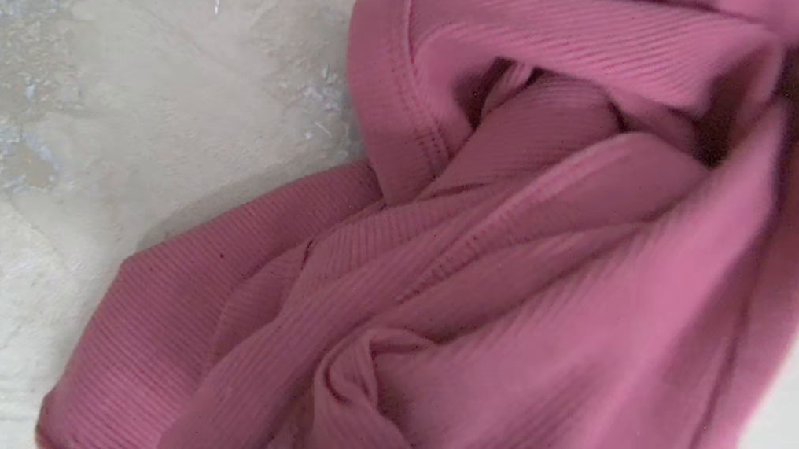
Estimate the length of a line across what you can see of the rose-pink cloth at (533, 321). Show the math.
True size ≈ 12.4 cm
Endpoints: (252, 202), (750, 413)
Size in the image = √((750 - 252)² + (413 - 202)²) = 541 px
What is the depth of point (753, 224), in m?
0.114
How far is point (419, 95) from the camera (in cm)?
12.9
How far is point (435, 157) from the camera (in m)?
0.134
